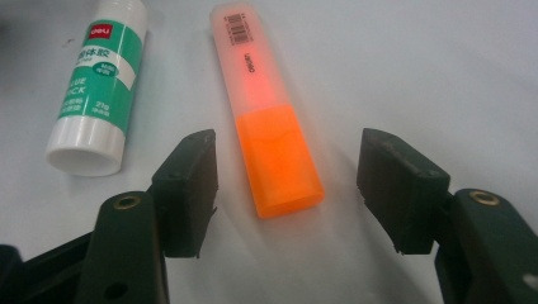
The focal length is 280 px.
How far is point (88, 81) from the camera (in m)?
0.111
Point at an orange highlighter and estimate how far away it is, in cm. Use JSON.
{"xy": [286, 188], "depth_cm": 9.4}
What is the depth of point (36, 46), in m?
0.163
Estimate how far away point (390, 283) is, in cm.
9.1
